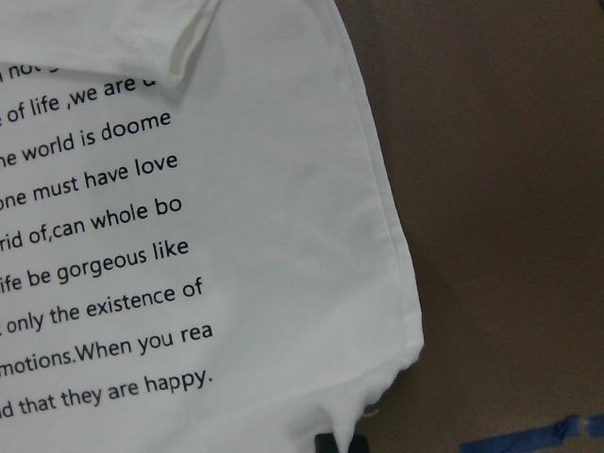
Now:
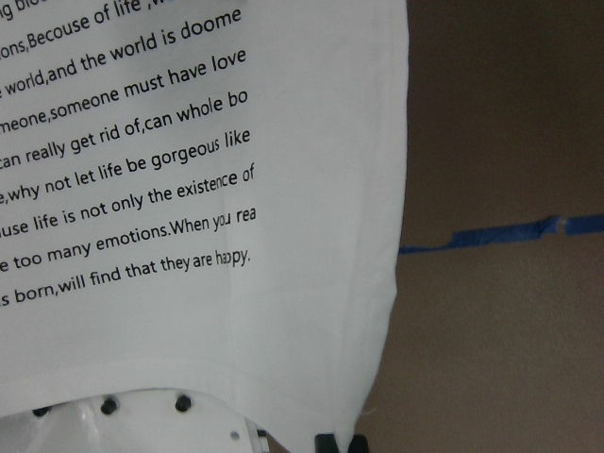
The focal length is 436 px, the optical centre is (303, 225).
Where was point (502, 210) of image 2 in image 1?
[512, 414]
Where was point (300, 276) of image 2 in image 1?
out of view
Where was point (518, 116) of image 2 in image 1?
[510, 307]
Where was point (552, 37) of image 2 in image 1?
[529, 223]
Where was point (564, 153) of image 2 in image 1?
[568, 344]
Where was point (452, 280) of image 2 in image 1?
out of view
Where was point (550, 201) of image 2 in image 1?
[564, 399]
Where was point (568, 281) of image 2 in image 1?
out of view
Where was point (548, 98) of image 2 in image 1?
[538, 286]
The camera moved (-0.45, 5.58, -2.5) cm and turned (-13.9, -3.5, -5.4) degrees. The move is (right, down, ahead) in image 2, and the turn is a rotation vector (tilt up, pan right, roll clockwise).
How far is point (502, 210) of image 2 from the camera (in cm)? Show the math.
Match in image 1: (512, 414)
Lens distortion: small
Corrected for the turn = (512, 414) rotated by (13.9, 3.5, 5.4) degrees = (515, 321)
Shift in y = 321 - 210 = 111 px
Pixels from centre = 321 - 225 = 96 px
Depth = (focal length * move down - pixels from centre * move ahead) / shift = (436 * 5.58 - 96 * (-2.5)) / 111 = (2432.88 - (-240)) / 111 = 2672.88 / 111 = 24.1 cm
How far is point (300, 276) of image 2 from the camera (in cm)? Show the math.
Match in image 1: out of view, so can't triangulate
Depth by eye: about 21.4 cm
